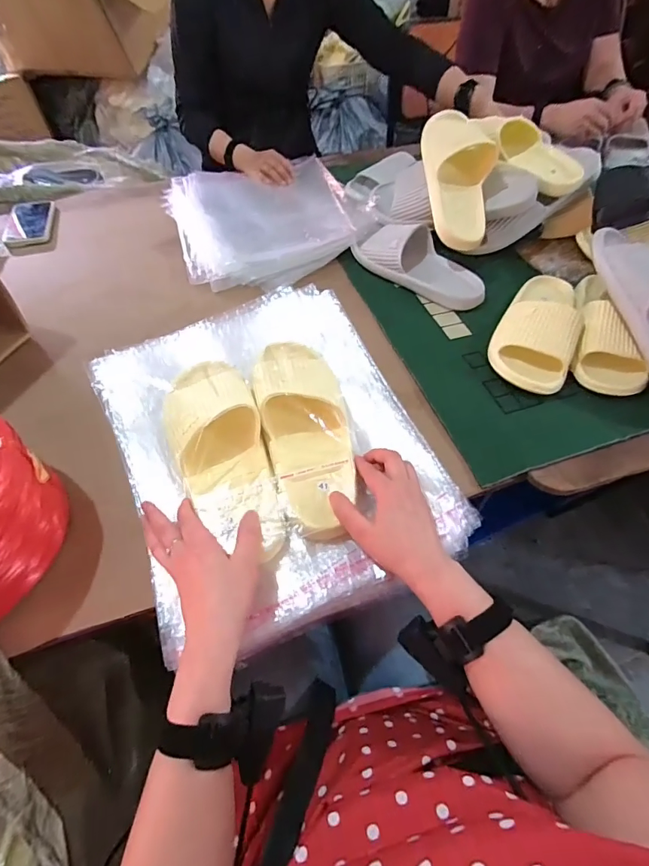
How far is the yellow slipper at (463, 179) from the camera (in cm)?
72.5
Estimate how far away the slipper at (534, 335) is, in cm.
64.9
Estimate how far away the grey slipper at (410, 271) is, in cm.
74.3
